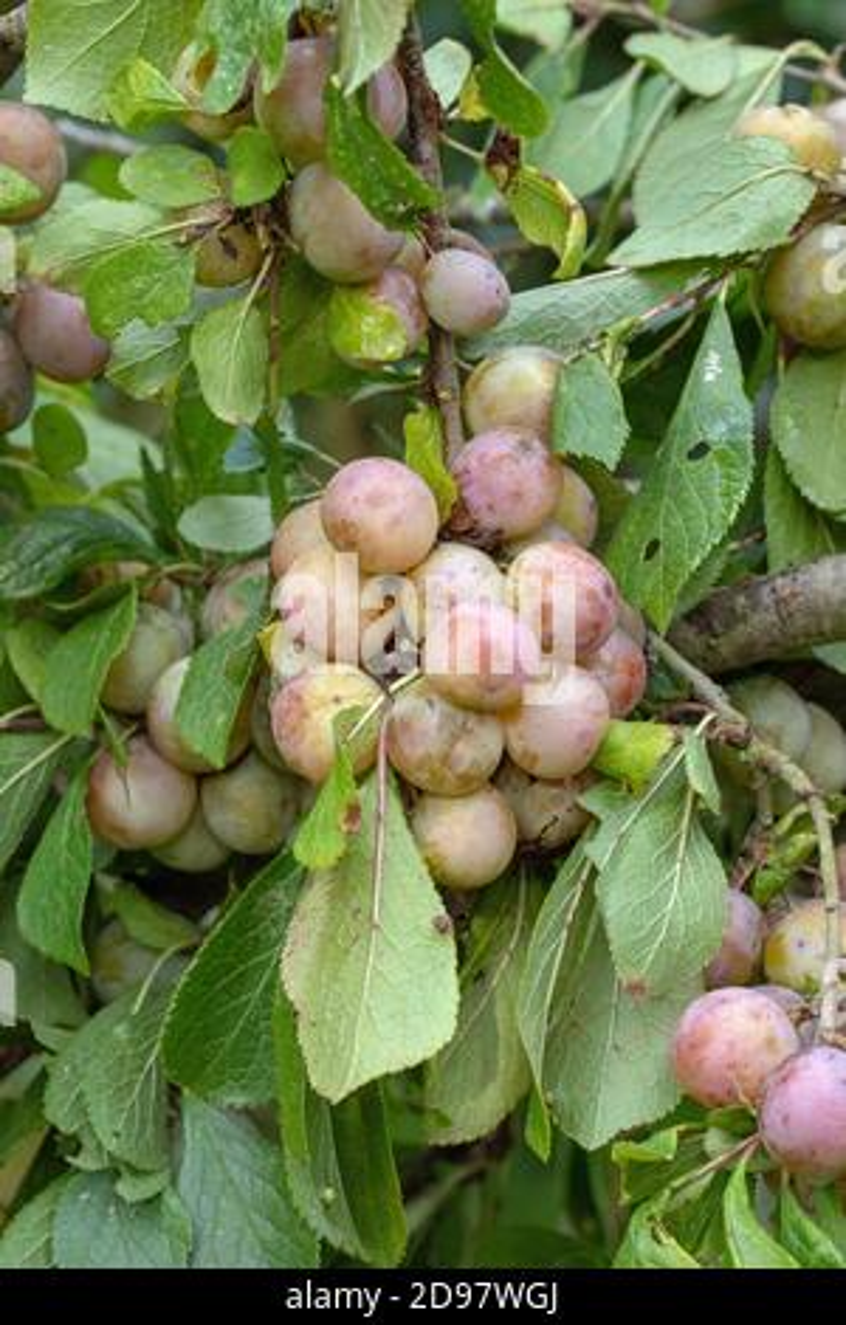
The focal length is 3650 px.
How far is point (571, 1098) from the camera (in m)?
0.907
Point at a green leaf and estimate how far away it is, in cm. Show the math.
Pixel: (370, 959)
Edges: (356, 1089), (376, 776)
Apparent size = √((376 - 356)² + (1089 - 776)²) = 314 px
Actual size ≈ 7.5 cm
Depth = focal length · actual size / apparent size = 3650 · 7.5 / 314 = 87.2 cm
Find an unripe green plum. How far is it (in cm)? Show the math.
Pixel: (731, 1047)
Edges: (683, 1089), (774, 1005)
Apparent size = √((774 - 683)² + (1089 - 1005)²) = 124 px
Actual size ≈ 2.8 cm
Depth = focal length · actual size / apparent size = 3650 · 2.8 / 124 = 82.4 cm
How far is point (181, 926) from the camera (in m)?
1.022
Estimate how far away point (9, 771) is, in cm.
100.4
